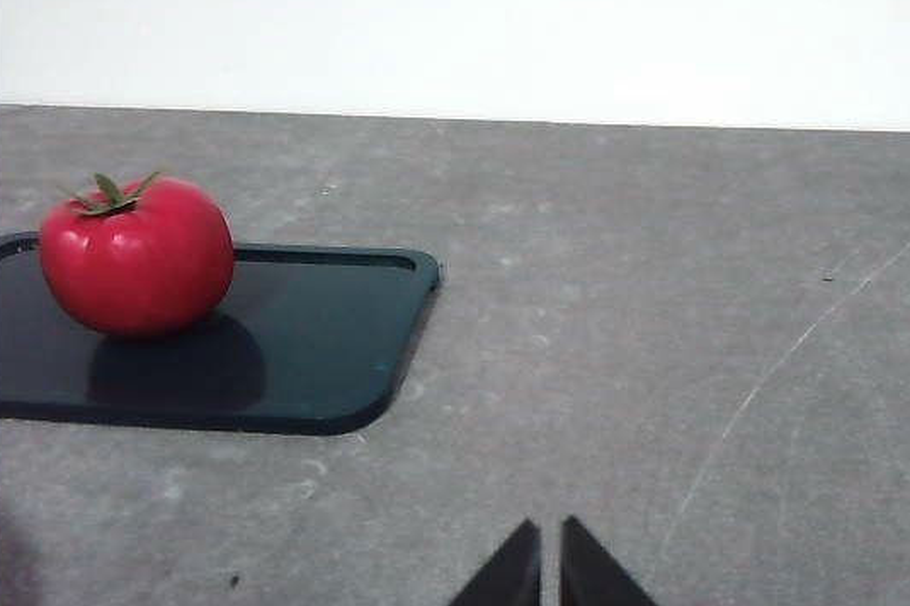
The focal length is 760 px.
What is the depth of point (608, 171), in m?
0.590
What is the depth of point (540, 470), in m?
0.307
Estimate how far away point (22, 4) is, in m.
0.665
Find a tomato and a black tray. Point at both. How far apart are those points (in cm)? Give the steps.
Tomato: pixel (136, 256), depth ≈ 34.1 cm
Black tray: pixel (303, 353), depth ≈ 36.8 cm
Offset in the image plane ≈ 7.8 cm
Depth offset = 36.8 - 34.1 = 2.7 cm
Total distance = √(offset in the image plane² + depth offset²) = √(7.8² + 2.7²) = 8.3 cm
